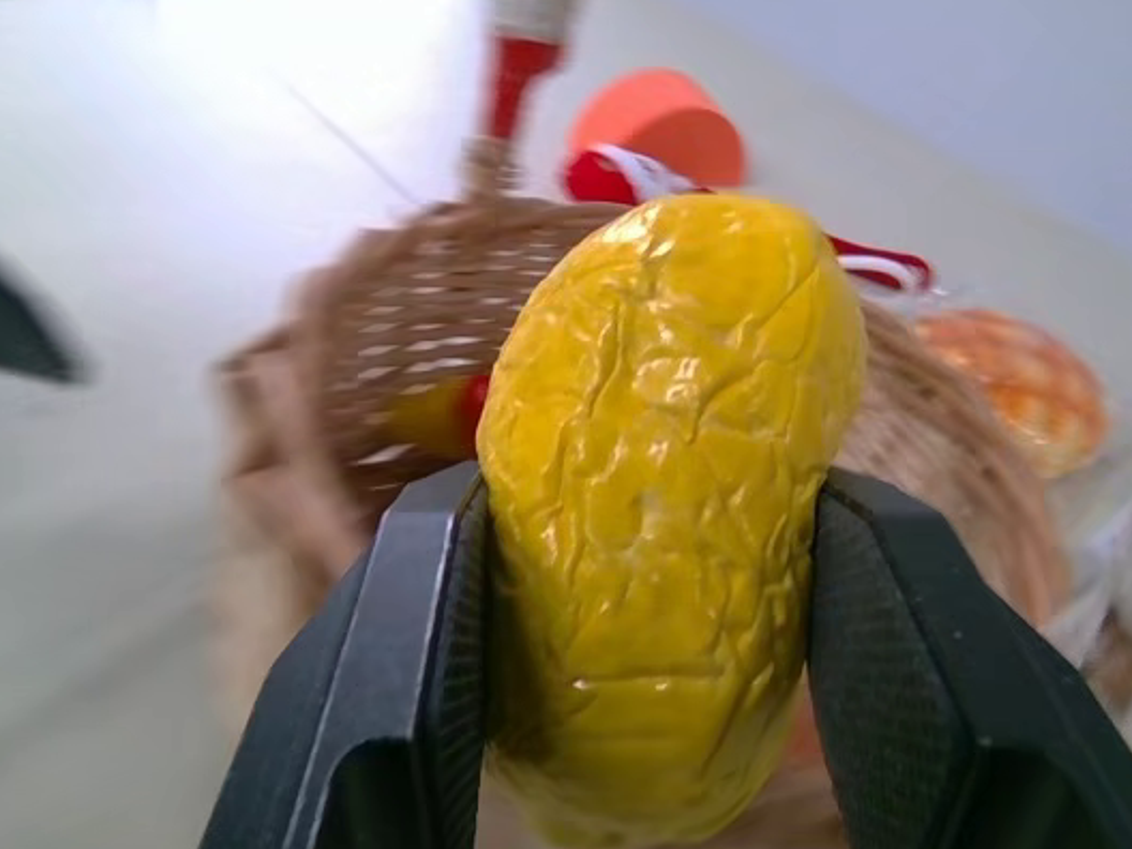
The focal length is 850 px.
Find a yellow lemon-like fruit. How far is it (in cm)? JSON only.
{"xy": [680, 369], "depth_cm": 8.6}
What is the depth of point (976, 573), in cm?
7.0
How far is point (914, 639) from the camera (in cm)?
6.5
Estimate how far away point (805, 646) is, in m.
0.087
